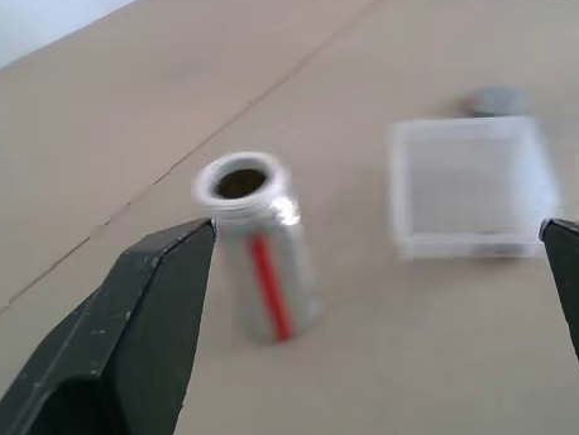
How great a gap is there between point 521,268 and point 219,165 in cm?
19.5

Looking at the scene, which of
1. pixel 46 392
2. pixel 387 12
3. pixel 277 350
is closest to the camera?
pixel 46 392

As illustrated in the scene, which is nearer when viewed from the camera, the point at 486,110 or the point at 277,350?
the point at 277,350

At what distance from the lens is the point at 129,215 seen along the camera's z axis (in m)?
0.412

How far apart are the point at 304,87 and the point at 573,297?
45.2cm

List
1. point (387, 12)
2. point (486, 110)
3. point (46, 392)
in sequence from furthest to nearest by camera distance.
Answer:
point (387, 12), point (486, 110), point (46, 392)

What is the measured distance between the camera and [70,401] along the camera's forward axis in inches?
2.40

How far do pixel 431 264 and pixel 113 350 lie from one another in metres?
0.278

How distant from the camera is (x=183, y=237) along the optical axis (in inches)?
3.48

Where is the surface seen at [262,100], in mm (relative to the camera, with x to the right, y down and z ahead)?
(-27, -120, 509)

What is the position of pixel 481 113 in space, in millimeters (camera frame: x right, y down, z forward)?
(170, -93, 427)

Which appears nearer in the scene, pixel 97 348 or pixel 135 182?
pixel 97 348

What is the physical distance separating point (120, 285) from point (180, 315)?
0.045 feet

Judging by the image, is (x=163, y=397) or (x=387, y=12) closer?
(x=163, y=397)

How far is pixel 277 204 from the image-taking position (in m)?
0.251

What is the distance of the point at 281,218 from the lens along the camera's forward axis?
256 mm

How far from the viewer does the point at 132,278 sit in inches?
2.92

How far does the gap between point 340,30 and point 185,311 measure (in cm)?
57.0

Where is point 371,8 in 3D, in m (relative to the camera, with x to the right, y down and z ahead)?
(0.106, -0.273, 0.632)

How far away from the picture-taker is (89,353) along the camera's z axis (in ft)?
0.207

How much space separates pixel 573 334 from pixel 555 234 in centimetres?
2.0

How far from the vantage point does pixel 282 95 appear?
1.675 feet

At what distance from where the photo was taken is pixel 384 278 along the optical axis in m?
0.315
